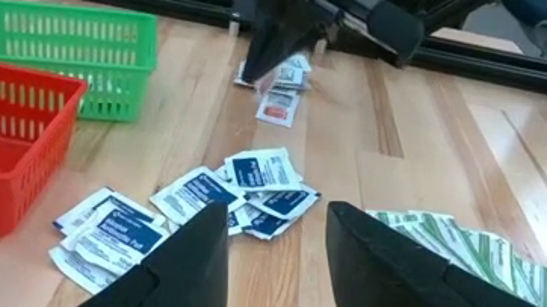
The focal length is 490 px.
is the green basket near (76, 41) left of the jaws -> yes
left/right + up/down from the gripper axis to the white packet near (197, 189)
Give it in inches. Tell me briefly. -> It's 1.5 inches to the left and 3.6 inches down.
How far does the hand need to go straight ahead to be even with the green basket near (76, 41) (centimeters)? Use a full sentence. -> Counting only the direction the gripper points, the green basket near (76, 41) is ahead of the jaw tips by 36.4 centimeters.
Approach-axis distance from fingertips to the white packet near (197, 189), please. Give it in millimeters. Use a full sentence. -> Moving straight along its axis, the tool tip reaches the level of the white packet near (197, 189) after 213 millimeters.
